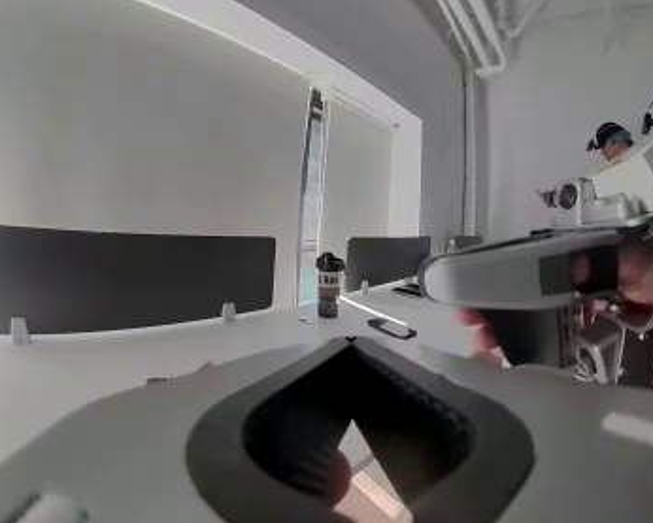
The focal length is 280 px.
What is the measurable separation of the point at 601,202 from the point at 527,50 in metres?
3.442

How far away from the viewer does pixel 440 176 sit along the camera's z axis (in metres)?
1.952

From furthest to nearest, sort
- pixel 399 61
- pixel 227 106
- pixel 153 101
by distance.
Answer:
pixel 399 61, pixel 227 106, pixel 153 101

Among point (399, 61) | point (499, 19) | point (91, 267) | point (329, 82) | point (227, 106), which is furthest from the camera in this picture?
point (499, 19)

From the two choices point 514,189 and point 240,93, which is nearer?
point 240,93

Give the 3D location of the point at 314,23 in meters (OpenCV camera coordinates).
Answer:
(-0.073, -0.981, 0.935)

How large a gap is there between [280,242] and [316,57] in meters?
0.795

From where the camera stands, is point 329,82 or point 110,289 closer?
point 110,289

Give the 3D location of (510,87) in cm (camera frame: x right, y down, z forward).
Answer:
(192.0, -175.2, 224.2)

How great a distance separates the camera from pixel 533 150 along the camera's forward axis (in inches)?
87.54

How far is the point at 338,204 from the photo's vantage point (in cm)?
142.4

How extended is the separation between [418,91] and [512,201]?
5.250 feet

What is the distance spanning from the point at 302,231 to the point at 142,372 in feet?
2.849

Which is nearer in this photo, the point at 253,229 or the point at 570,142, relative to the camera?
the point at 253,229

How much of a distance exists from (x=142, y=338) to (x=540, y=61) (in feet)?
12.016

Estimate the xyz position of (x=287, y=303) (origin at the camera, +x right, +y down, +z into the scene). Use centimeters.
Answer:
(-16.6, 18.0, 124.6)

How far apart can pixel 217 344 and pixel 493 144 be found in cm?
301.2

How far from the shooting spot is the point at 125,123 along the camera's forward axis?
2.243ft

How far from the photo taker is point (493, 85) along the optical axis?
92.67 inches

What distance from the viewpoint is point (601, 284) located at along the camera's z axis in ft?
0.368

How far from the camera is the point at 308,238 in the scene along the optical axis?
1305 mm

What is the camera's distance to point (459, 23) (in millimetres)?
1672

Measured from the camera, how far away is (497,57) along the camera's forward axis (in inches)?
82.44
